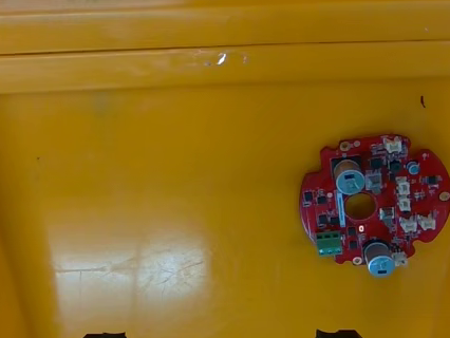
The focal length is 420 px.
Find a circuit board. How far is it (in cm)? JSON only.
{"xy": [398, 198], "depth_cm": 24.9}
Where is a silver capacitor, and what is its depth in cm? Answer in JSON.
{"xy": [348, 176], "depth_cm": 23.4}
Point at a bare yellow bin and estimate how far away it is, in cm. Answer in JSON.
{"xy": [160, 59], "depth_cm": 16.4}
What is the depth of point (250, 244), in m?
0.28
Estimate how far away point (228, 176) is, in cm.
25.6
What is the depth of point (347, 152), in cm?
24.7
